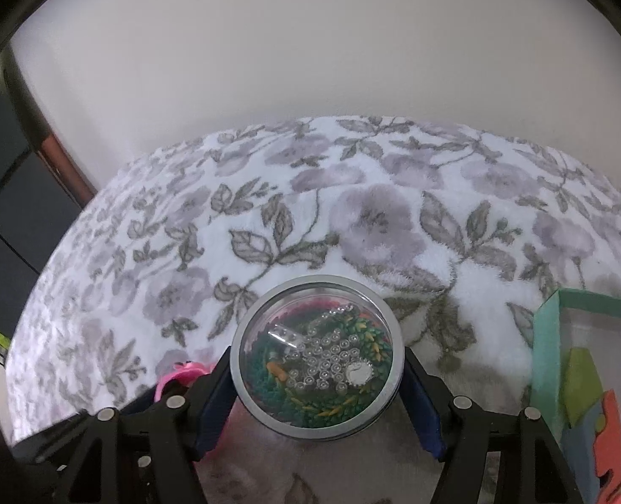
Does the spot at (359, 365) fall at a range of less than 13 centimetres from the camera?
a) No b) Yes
b
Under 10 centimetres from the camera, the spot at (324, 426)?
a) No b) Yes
b
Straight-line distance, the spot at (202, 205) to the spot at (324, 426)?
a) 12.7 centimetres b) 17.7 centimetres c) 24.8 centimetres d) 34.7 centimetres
c
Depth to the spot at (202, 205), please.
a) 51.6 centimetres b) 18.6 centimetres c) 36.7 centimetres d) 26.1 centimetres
d
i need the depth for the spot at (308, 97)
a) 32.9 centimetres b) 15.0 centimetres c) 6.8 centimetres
a
